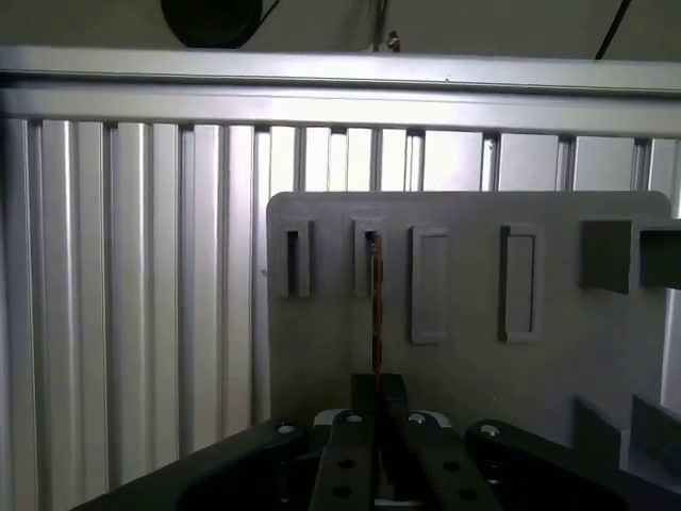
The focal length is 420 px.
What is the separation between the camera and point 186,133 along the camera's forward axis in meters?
0.220

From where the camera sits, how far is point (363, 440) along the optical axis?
0.106 metres

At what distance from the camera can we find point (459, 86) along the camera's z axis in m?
0.215

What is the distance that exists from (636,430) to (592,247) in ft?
0.332

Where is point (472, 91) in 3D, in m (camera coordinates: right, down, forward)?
(0.068, -0.087, 0.216)

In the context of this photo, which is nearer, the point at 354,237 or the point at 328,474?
the point at 328,474

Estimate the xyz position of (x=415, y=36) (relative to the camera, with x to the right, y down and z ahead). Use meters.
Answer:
(0.169, -0.506, 0.948)

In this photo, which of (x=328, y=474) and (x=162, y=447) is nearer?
(x=328, y=474)

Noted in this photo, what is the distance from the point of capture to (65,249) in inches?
8.75

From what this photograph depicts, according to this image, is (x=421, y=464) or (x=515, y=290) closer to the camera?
(x=421, y=464)

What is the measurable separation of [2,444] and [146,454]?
0.079 meters

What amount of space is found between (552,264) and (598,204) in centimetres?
3.8

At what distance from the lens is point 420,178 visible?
0.715 feet

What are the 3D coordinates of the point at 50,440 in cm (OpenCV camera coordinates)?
(-16.2, 10.0, 23.1)

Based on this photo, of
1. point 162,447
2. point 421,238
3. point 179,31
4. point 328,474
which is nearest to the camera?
point 328,474

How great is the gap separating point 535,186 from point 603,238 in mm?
41

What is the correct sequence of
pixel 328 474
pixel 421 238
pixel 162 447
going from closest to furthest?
1. pixel 328 474
2. pixel 421 238
3. pixel 162 447

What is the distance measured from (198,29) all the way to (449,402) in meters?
1.017

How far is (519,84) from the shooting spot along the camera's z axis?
213 millimetres

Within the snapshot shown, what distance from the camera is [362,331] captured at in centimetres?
21.6

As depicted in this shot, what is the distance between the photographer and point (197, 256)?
8.74 inches

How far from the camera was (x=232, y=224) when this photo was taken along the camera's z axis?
0.724 feet

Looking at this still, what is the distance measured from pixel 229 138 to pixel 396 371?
0.148 m
